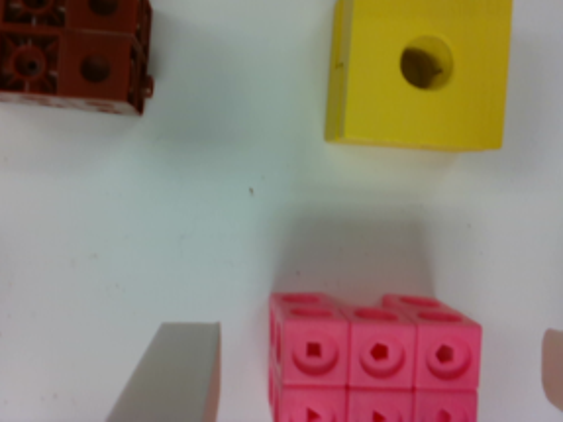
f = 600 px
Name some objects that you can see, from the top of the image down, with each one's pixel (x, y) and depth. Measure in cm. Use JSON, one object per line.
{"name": "brown plastic block", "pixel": [102, 71], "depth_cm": 17.5}
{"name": "pink plastic block", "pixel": [391, 301], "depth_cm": 20.6}
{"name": "pink plastic block", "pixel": [310, 334], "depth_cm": 17.7}
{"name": "pink plastic block", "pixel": [381, 342], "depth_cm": 17.8}
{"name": "pink plastic block", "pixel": [448, 348], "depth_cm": 18.1}
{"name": "pink plastic block", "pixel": [289, 403], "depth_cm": 17.6}

